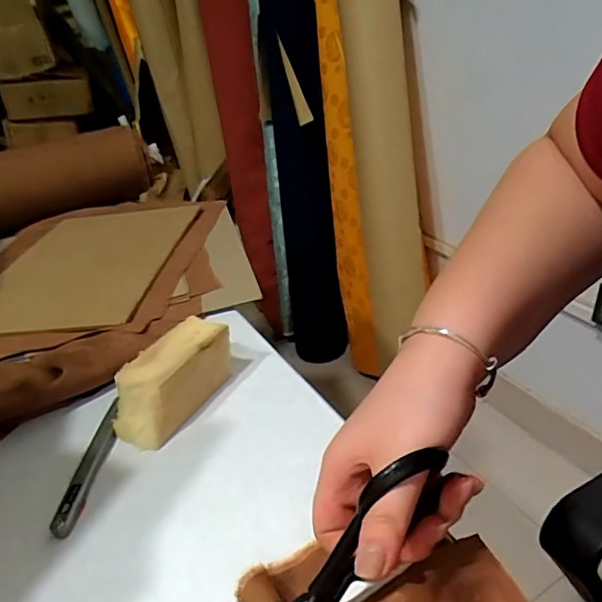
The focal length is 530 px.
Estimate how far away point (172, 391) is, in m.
0.425
